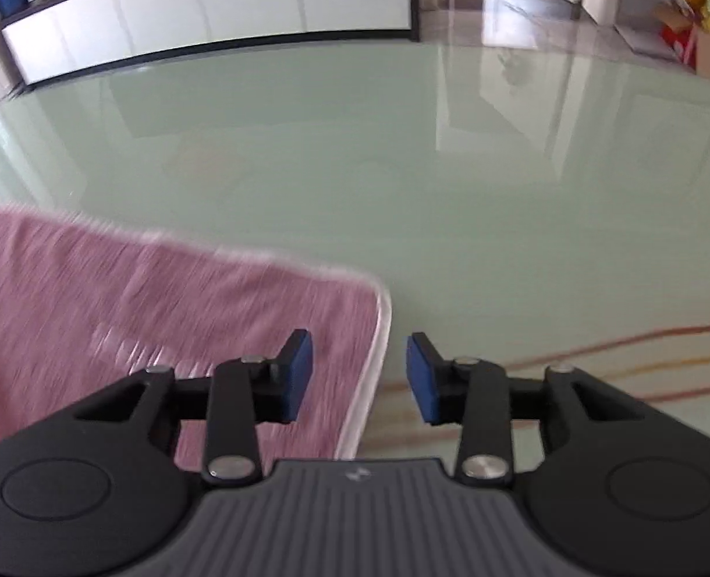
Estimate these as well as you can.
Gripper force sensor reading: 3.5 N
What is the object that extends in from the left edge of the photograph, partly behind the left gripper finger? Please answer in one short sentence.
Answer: It is a pink cloth with a white border.
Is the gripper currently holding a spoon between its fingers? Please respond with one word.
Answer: No
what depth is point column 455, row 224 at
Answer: 269 millimetres
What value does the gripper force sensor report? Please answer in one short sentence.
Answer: The gripper force sensor reports 3.5 N.
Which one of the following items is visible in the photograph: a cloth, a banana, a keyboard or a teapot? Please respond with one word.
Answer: Cloth
